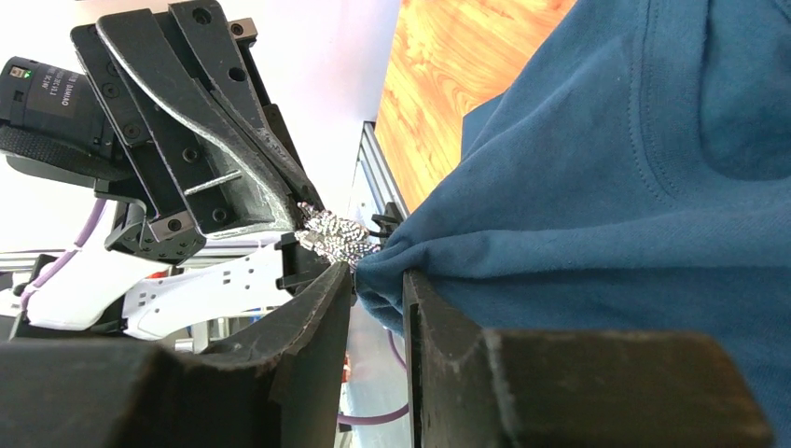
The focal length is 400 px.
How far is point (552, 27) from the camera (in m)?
0.266
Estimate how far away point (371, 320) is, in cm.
66.3
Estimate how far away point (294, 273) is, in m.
0.431
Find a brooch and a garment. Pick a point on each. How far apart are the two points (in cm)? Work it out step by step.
Brooch: at (331, 233), depth: about 13.6 cm
Garment: at (597, 187), depth: about 15.2 cm
Gap across the image: about 10.0 cm
Depth gap = 15.2 - 13.6 = 1.6 cm
Straight-line distance = sqrt(gap across the image^2 + depth gap^2) = sqrt(10.0^2 + 1.6^2) = 10.1 cm
